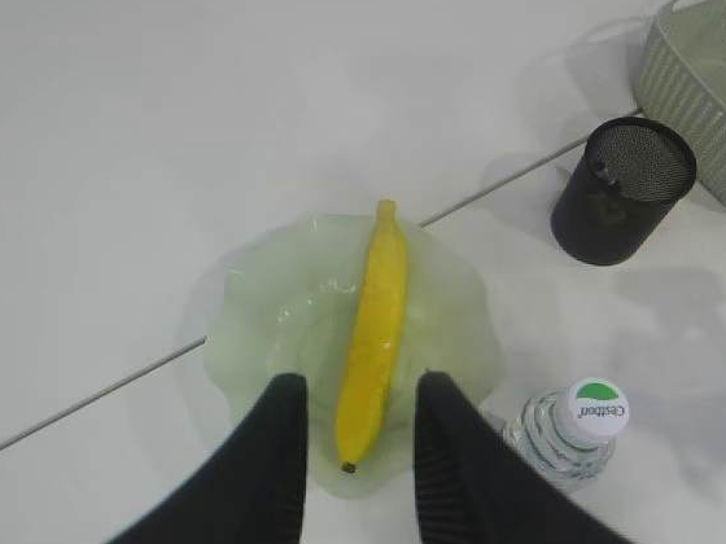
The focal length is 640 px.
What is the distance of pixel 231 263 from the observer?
564 mm

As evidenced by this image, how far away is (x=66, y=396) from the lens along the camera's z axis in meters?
0.511

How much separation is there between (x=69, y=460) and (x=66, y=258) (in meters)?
0.177

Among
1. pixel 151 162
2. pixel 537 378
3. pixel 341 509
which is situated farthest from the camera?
pixel 151 162

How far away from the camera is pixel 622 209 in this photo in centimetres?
48.7

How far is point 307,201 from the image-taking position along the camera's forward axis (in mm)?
595

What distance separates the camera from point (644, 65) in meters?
0.606

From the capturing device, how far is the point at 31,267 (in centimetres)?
55.9

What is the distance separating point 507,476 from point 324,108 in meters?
0.594

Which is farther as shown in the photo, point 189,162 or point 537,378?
point 189,162

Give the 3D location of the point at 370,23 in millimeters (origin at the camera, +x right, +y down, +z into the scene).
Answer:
(8, -273, 695)

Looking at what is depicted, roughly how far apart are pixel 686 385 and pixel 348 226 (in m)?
0.299

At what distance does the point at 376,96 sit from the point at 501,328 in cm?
27.3

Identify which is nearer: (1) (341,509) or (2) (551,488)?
(2) (551,488)

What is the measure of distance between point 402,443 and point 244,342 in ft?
0.465

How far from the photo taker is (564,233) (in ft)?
1.840

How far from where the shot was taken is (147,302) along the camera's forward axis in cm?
54.7

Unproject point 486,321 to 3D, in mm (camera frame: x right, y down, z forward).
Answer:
(94, 38, 489)

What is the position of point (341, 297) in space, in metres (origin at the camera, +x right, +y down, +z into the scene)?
(-0.018, 0.021, 0.542)

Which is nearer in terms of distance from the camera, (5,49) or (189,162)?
(189,162)

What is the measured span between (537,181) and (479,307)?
0.174 meters

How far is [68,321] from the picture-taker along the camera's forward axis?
538 millimetres

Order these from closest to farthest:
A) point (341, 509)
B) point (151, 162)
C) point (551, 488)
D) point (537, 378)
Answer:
point (551, 488)
point (341, 509)
point (537, 378)
point (151, 162)
